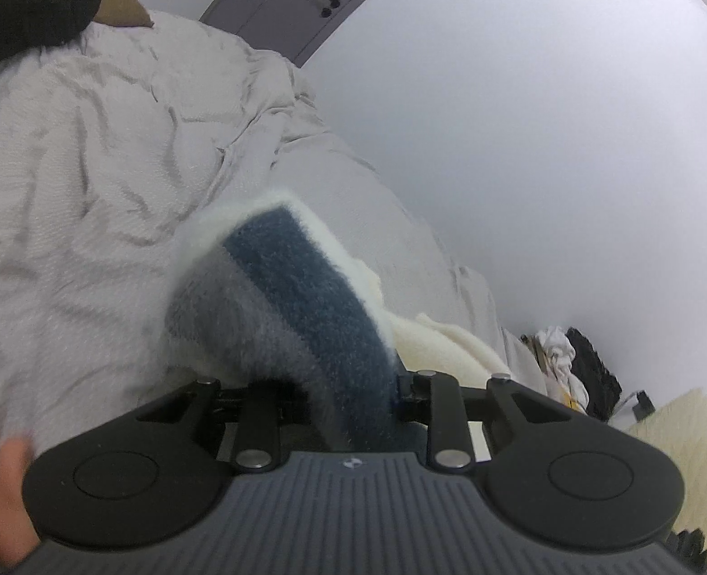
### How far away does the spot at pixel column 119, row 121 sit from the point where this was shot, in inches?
12.2 inches

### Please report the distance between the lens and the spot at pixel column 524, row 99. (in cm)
110.6 centimetres

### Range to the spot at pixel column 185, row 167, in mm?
370 millimetres

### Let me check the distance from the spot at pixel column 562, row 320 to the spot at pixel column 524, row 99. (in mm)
949 millimetres

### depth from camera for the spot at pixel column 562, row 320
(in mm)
1273 millimetres

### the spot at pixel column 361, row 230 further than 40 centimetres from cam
yes

